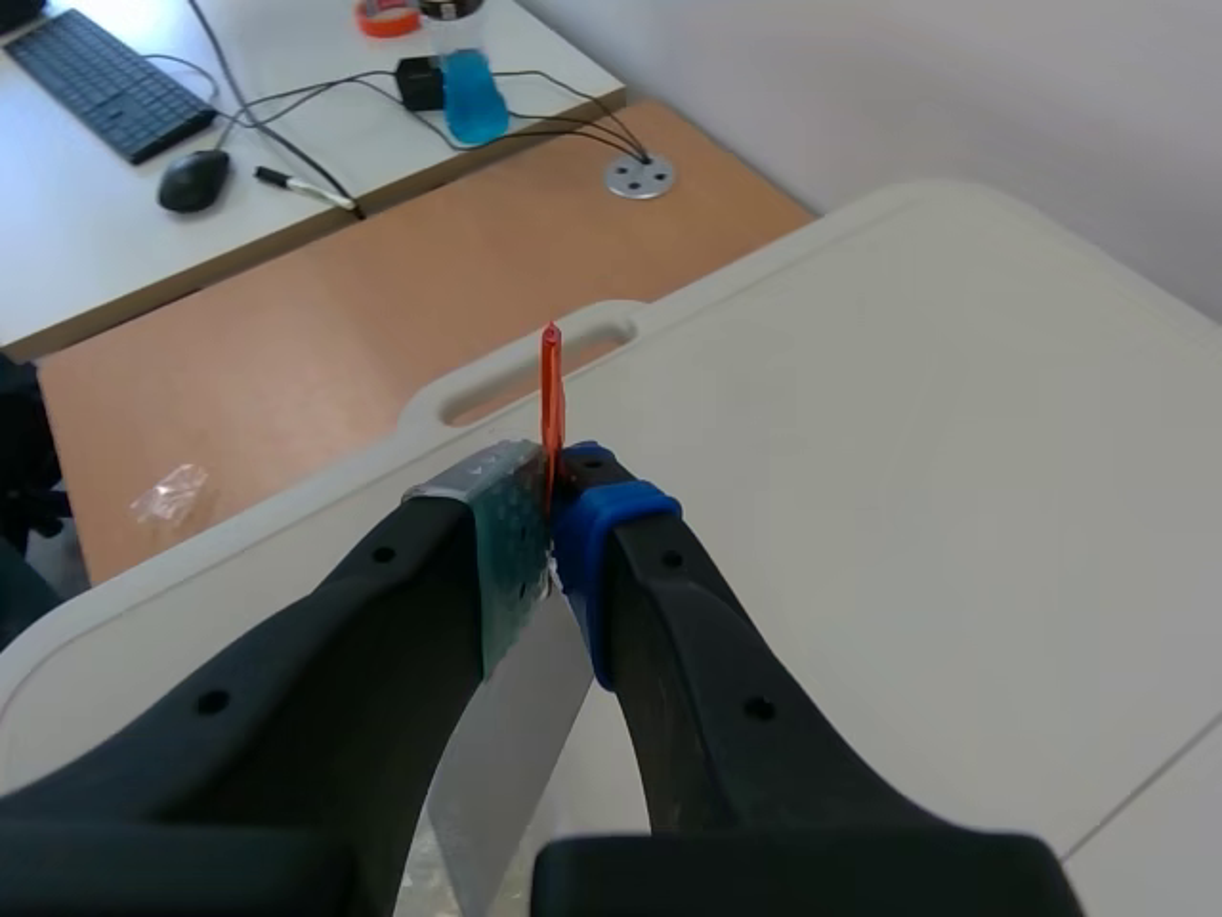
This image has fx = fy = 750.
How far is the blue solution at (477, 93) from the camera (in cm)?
80.6
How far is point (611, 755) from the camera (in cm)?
25.6
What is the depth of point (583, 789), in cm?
25.0
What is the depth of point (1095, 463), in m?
0.31
